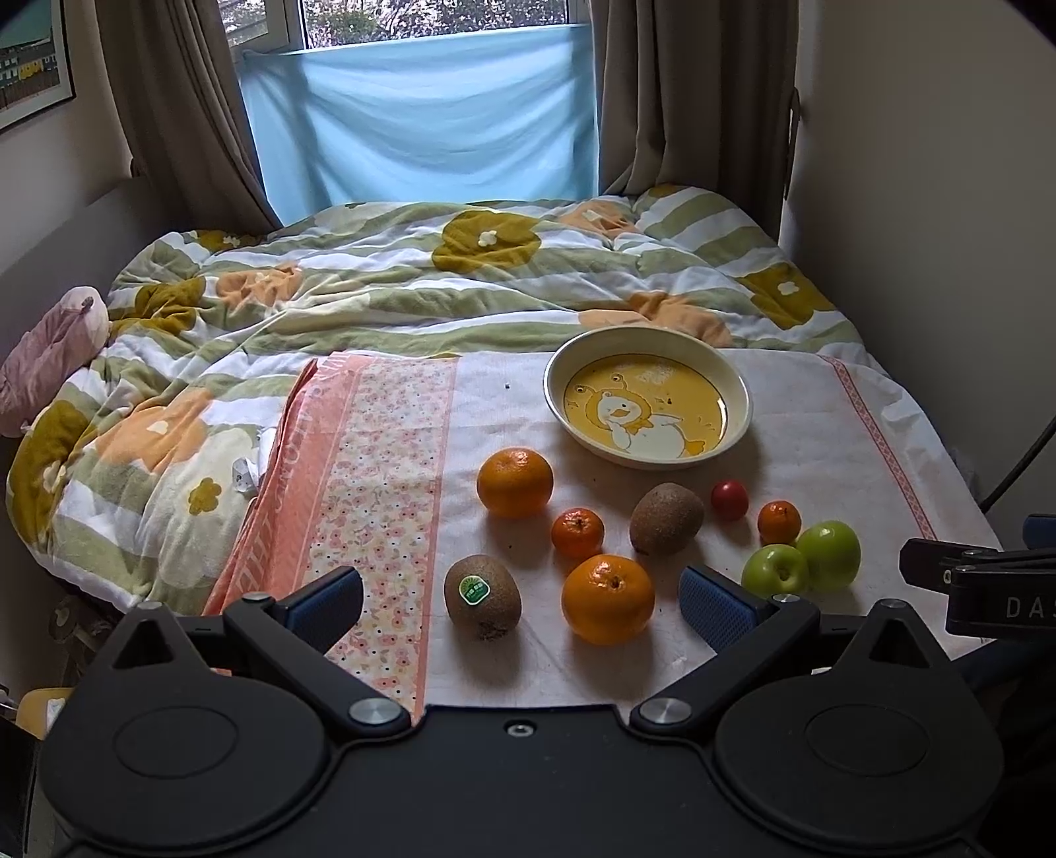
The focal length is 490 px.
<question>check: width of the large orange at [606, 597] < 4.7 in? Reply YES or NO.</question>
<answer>YES</answer>
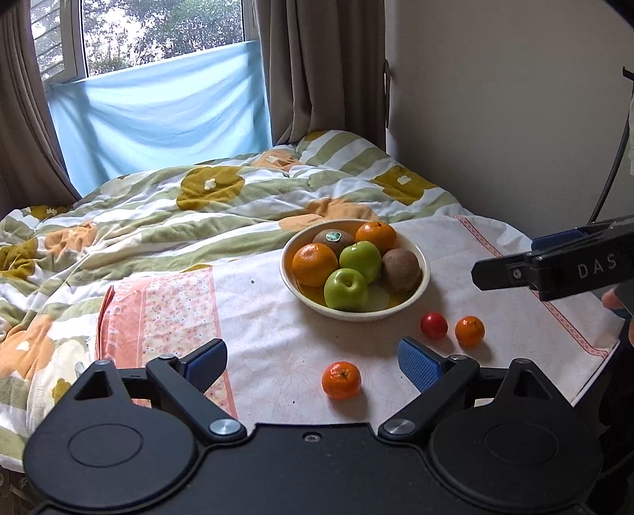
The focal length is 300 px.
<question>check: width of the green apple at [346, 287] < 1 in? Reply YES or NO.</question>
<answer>NO</answer>
